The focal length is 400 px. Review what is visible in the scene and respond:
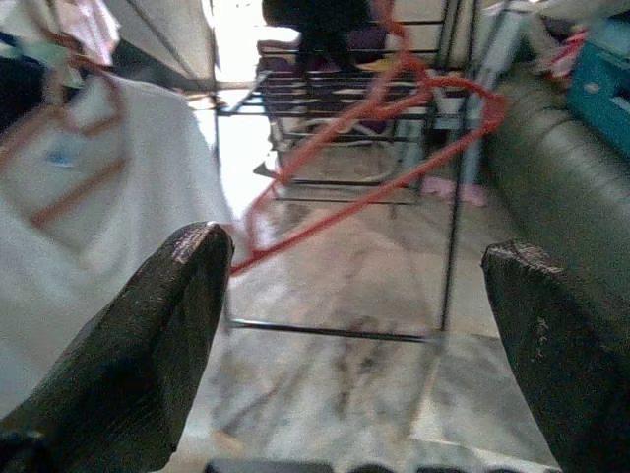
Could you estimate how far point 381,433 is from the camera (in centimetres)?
82.4

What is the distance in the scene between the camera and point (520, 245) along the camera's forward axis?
9.1cm

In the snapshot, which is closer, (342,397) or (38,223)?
(38,223)

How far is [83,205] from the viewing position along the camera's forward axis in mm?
373

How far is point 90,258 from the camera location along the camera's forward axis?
376mm

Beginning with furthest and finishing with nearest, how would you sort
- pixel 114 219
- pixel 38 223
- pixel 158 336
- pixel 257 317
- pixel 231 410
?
pixel 257 317 > pixel 231 410 > pixel 114 219 > pixel 38 223 > pixel 158 336

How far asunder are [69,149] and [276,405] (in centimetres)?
70.3

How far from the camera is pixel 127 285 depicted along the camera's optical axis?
73 millimetres

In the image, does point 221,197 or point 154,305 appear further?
point 221,197

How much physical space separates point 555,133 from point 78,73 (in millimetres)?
1027

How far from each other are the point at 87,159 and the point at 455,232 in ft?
2.549

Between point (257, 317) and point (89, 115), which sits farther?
point (257, 317)

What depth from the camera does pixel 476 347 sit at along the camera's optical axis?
980 mm

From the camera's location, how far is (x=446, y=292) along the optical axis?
0.973 meters

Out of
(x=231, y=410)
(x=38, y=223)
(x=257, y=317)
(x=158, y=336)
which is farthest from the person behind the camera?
(x=257, y=317)

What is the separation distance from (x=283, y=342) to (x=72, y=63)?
78.7cm

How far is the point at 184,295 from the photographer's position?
6.8cm

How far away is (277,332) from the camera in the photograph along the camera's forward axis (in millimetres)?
1034

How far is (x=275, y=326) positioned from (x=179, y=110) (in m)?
0.668

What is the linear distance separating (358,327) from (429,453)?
1.099 ft

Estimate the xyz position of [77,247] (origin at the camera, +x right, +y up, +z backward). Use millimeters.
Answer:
(-218, -14, -364)

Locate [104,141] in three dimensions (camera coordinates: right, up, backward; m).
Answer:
(-0.211, 0.091, -0.397)

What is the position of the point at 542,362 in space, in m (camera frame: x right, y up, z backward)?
(0.043, -0.024, -0.075)
